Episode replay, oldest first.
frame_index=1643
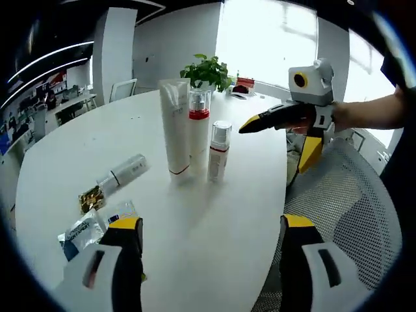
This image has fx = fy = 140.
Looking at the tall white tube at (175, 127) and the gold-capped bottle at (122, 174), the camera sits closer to the tall white tube.
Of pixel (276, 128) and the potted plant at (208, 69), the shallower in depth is pixel (276, 128).
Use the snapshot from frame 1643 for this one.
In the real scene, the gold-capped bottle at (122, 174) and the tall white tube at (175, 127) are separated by 15.6 cm, point to point.
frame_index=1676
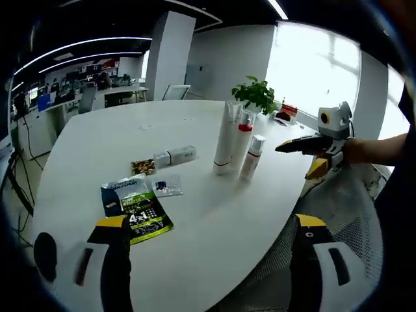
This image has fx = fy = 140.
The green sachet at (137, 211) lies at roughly 21.5 cm from the camera.
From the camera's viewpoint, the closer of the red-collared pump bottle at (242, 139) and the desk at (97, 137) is the red-collared pump bottle.
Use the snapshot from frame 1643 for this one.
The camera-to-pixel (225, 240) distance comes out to 17.8 cm.
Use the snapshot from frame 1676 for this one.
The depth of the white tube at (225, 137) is 30.0 cm.
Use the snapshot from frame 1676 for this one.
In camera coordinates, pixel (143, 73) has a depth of 452.7 cm.
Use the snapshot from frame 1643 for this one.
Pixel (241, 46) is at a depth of 183.0 cm.
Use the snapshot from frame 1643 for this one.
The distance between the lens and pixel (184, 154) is 23.3 cm.
